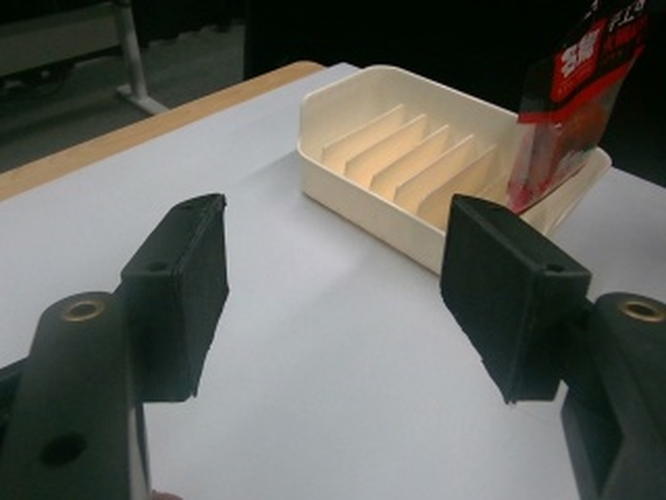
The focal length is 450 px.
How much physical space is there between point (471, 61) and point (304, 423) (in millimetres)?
928

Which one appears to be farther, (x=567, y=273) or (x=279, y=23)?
(x=279, y=23)

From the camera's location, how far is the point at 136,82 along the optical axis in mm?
1785

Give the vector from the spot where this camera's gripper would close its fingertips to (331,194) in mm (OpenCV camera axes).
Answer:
(0, -45, 302)

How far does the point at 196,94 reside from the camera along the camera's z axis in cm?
196.9

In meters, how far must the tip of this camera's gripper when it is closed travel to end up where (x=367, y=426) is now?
0.21

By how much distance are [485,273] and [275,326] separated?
9.98 inches

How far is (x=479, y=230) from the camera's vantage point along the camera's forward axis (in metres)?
0.10

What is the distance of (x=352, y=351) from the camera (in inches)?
12.67

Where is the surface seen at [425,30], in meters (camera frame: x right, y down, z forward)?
(0.208, -0.497, 1.032)

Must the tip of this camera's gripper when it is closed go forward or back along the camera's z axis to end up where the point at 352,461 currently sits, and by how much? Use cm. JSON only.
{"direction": "forward", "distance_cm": 15.8}

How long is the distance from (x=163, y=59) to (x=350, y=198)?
7.312 feet

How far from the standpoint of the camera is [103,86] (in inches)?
77.38

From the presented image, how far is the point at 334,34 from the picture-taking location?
123.6cm

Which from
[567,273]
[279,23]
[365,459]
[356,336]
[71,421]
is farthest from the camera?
[279,23]

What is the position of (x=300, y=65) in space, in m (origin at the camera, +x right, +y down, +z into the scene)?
(-0.052, -0.295, 0.721)

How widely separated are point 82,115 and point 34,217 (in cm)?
165.6

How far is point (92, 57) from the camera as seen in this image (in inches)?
81.88

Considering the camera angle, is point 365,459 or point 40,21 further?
point 40,21

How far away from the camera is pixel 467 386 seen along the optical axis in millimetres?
311

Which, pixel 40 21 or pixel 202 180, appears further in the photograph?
pixel 40 21

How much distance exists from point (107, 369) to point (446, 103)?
0.43m

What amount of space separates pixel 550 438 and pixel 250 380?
19.5 cm

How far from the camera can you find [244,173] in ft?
1.53

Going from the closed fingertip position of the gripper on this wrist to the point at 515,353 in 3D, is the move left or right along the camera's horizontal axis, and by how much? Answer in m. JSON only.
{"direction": "right", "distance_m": 0.034}

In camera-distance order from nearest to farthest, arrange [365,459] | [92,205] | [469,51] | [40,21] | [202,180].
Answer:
[365,459] → [92,205] → [202,180] → [469,51] → [40,21]

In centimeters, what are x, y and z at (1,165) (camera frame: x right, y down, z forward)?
(-114.0, -29.0, 147.9)
